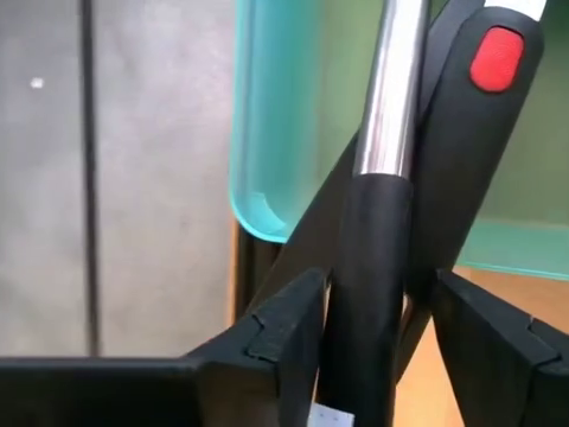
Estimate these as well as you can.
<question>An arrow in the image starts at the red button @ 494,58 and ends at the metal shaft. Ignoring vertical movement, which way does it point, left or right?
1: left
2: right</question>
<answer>1</answer>
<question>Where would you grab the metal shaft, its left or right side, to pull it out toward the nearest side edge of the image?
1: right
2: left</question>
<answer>1</answer>
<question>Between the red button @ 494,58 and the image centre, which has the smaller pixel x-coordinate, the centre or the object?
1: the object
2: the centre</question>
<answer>2</answer>
